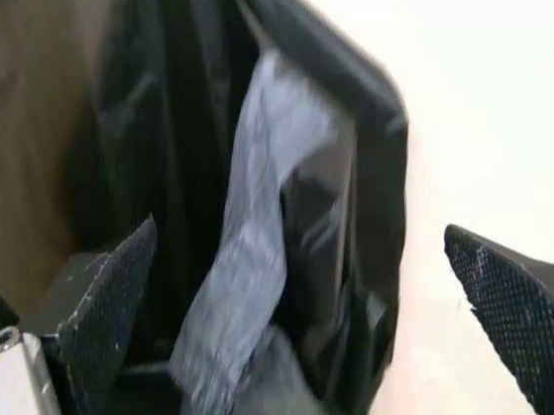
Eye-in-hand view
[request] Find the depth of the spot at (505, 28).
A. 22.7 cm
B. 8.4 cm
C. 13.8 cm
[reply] A
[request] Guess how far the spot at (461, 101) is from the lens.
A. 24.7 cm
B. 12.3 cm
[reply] A
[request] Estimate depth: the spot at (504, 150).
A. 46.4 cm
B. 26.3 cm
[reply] B
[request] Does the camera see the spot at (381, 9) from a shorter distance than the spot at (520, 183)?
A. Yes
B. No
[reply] A
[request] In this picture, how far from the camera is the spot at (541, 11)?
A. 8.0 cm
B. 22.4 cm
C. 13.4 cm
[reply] B
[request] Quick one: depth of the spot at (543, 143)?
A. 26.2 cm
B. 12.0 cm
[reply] A
